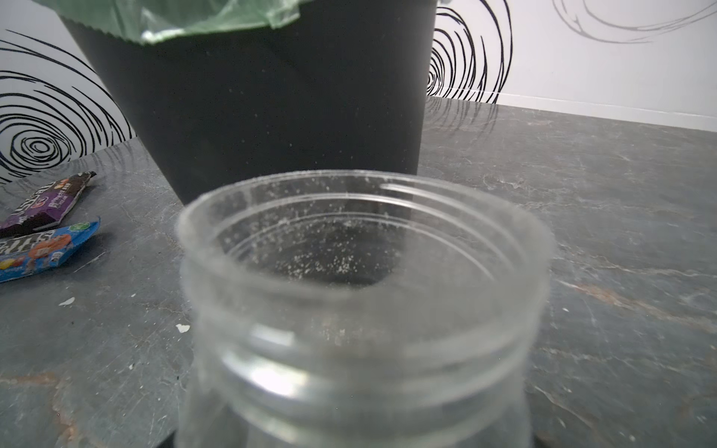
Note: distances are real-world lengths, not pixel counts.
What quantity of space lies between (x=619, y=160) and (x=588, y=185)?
0.232ft

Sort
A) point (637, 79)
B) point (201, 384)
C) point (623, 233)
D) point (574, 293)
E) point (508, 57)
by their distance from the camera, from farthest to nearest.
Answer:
point (508, 57) > point (637, 79) > point (623, 233) > point (574, 293) > point (201, 384)

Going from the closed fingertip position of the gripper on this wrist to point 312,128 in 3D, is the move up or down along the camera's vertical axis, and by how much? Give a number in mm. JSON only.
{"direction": "up", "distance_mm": 87}

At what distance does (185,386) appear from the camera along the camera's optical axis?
0.150 meters

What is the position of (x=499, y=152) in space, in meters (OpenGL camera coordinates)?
(0.186, 0.083, -0.314)

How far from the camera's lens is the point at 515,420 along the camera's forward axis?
0.123 meters

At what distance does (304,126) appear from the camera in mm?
104

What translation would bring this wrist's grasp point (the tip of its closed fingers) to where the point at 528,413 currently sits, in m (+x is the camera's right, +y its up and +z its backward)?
(0.089, -0.039, -0.030)

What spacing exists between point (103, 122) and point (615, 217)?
79.5 centimetres

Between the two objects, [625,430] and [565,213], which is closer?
[625,430]

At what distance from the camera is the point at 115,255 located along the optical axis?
241 millimetres

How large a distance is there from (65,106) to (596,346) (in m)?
0.774

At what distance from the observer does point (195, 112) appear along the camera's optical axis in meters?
0.097

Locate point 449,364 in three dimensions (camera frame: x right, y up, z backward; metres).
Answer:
(0.041, -0.056, -0.106)

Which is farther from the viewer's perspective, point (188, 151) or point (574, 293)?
point (574, 293)

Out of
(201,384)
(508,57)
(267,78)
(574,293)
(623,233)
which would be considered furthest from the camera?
(508,57)

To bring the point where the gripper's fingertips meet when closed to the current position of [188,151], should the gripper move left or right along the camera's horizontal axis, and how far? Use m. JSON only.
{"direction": "left", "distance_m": 0.072}

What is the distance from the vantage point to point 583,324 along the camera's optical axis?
0.508 ft

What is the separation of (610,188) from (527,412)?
0.235 metres

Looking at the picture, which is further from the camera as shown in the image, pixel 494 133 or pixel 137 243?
pixel 494 133

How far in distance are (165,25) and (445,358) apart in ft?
0.480

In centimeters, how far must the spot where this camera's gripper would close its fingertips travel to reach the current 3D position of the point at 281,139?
8.9

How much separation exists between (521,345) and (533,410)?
3.0 cm

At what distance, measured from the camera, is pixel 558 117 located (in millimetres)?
370

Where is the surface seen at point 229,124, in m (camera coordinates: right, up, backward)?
(-0.048, 0.037, -0.099)

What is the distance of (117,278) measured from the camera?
220 millimetres

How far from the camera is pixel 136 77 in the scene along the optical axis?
9.1 centimetres
